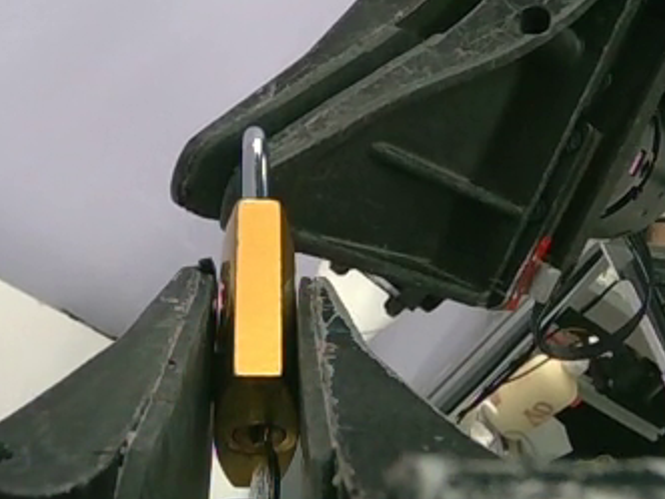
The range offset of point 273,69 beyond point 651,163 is 21.1 inches.
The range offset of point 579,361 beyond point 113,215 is 13.3 inches.
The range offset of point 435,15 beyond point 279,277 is 2.6 inches.
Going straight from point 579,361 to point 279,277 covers 45.5 inches.
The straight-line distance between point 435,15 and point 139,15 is 24.8 inches.
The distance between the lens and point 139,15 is 30.2 inches.
